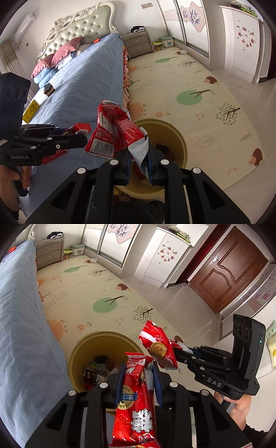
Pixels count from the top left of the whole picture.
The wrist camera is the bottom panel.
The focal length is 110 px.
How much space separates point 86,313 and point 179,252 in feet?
3.693

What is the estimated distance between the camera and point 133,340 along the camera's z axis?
74.6 centimetres

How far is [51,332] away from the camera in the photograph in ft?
1.060

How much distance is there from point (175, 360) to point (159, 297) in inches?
47.08

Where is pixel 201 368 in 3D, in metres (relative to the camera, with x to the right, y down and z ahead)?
(0.079, 0.037, 0.114)

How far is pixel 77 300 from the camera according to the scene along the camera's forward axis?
71.7 cm

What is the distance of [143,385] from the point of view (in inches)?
3.63

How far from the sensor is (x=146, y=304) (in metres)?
0.994

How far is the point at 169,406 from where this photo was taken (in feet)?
0.212

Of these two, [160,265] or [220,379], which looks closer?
[220,379]

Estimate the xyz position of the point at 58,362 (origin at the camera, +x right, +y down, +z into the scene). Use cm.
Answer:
(-21.2, 6.1, 21.6)

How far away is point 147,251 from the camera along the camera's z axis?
889mm

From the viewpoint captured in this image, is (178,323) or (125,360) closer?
(125,360)

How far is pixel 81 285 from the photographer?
80.6cm

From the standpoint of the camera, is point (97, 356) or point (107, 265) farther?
point (107, 265)

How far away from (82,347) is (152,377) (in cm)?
32.8

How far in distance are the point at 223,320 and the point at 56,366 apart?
2240 millimetres

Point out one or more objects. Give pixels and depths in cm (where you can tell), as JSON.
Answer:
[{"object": "long red snack wrapper", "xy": [136, 404], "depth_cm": 8.1}, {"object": "yellow trash bin", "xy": [80, 348], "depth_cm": 34.1}, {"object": "patterned floor mat", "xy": [89, 289], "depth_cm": 81.9}, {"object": "brown door", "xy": [229, 268]}]
